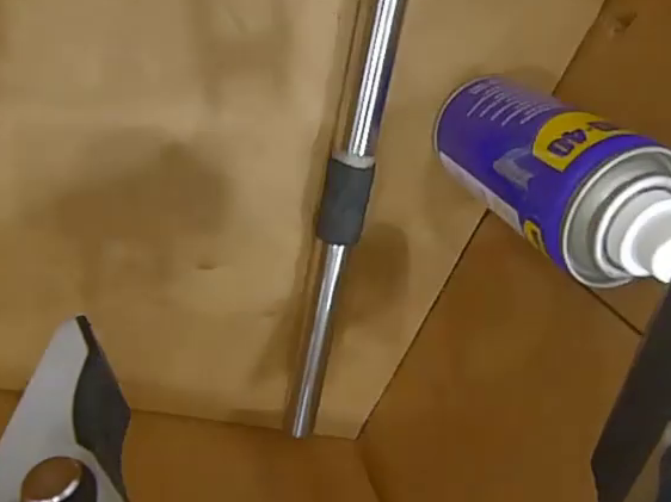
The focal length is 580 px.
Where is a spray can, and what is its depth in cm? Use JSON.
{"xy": [596, 194], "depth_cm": 15.7}
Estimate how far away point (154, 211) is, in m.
0.21
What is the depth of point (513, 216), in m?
0.19
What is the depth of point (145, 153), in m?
0.20
